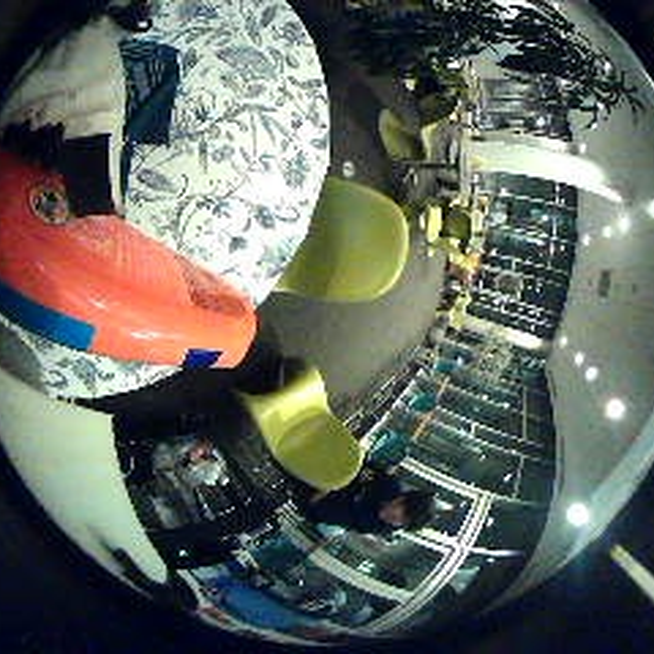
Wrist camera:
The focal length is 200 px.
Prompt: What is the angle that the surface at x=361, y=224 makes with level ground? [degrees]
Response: Approximately 62°

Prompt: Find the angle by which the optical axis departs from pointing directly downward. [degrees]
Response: Approximately 55°

